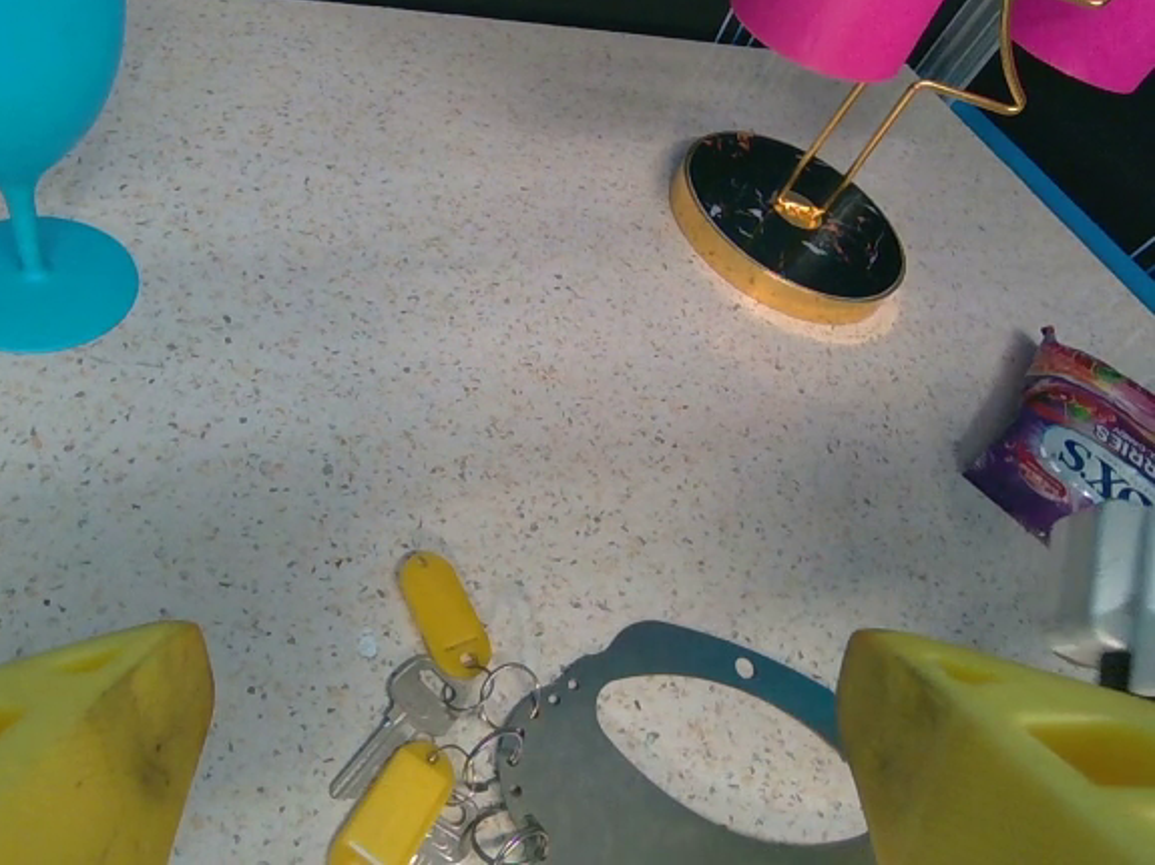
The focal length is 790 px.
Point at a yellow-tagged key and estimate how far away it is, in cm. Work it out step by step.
Location: (384, 829)
Opposite edges: (366, 793), (427, 834)
Size in the image = sqrt((427 - 366)**2 + (834 - 793)**2) = 73 px
Actual size ~ 2.2 cm
Depth = focal length * actual size / size in the image = 790 * 2.2 / 73 = 23.8 cm
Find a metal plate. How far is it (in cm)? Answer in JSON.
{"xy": [599, 809], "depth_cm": 26.0}
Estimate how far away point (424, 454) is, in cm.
32.4
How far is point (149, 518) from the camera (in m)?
0.274
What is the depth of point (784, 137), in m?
0.587
